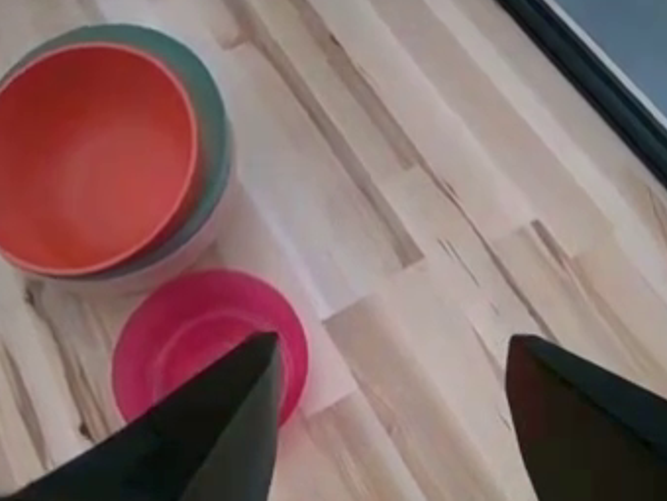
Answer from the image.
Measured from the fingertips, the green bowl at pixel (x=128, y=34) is 38 cm away.
